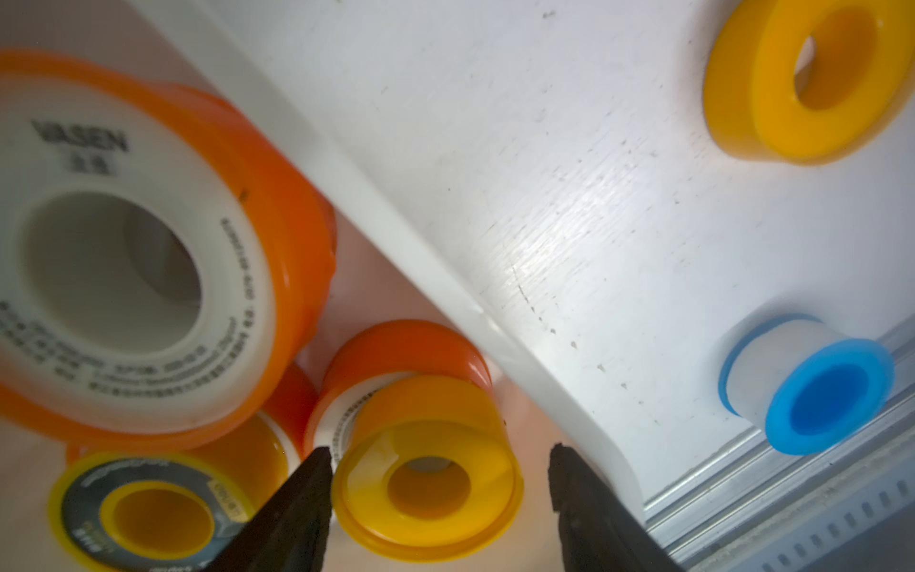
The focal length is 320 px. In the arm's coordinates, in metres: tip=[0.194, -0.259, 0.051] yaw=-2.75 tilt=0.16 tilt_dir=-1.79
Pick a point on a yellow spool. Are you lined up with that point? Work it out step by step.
Yellow spool: at (770, 120)
Spot straight below the gripper: (453, 463)
Gap right in the picture: about 0.100 m
Gap up in the picture: about 0.090 m
Picture right, in the arm's axes = (cos(yaw), sin(yaw)) = (cos(-2.75), sin(-2.75)) = (-0.924, -0.382)
Picture up, in the arm's axes = (-sin(yaw), cos(yaw)) = (0.382, -0.924)
Move = gap right * picture right + gap up * picture up = 0.100 * (-0.924, -0.382) + 0.090 * (0.382, -0.924) = (-0.058, -0.121) m
Target = tip + move = (0.194, -0.259) + (-0.058, -0.121) = (0.136, -0.380) m
Length of the move = sqrt((-0.058)^2 + (-0.121)^2) = 0.134 m
Lined up (within 0.02 m)? 0.134 >= 0.02, so no
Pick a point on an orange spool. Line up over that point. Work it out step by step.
Orange spool: at (96, 392)
Spot straight below the gripper: (453, 463)
Gap right in the picture: about -0.077 m
Gap up in the picture: about 0.035 m
Picture right, in the arm's axes = (cos(yaw), sin(yaw)) = (cos(-2.75), sin(-2.75)) = (-0.924, -0.382)
Picture up, in the arm's axes = (-sin(yaw), cos(yaw)) = (0.382, -0.924)
Move = gap right * picture right + gap up * picture up = -0.077 * (-0.924, -0.382) + 0.035 * (0.382, -0.924) = (0.085, -0.003) m
Target = tip + move = (0.194, -0.259) + (0.085, -0.003) = (0.279, -0.262) m
Length of the move = sqrt(0.085^2 + (-0.003)^2) = 0.085 m
Already lined up (within 0.02 m)? 0.085 >= 0.02, so no
